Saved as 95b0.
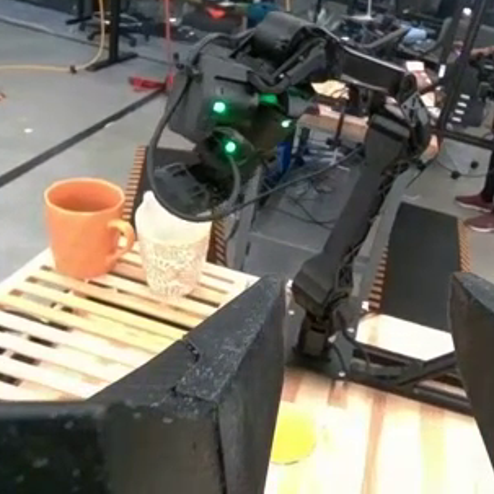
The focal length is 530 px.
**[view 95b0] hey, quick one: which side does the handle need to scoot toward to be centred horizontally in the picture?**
right

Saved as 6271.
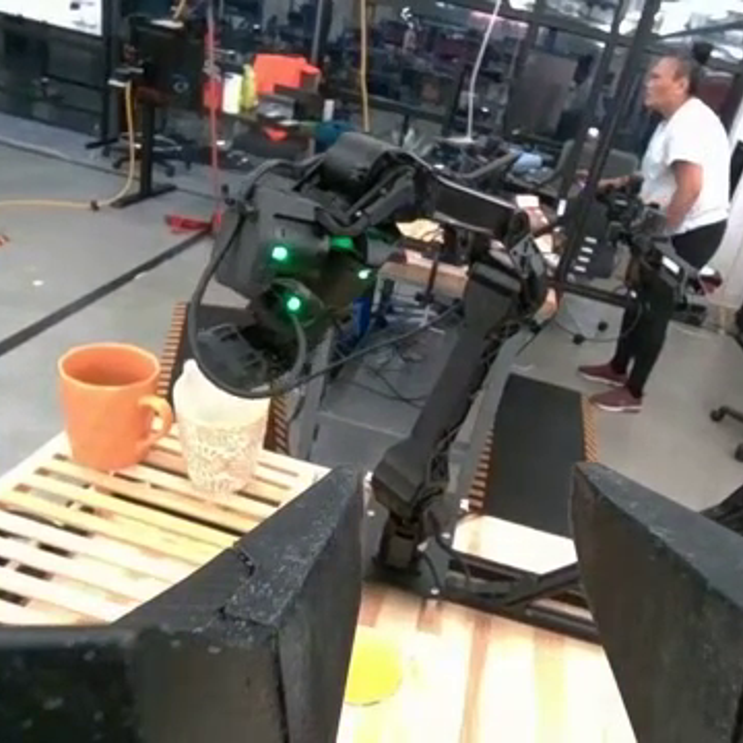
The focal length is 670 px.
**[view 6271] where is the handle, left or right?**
left

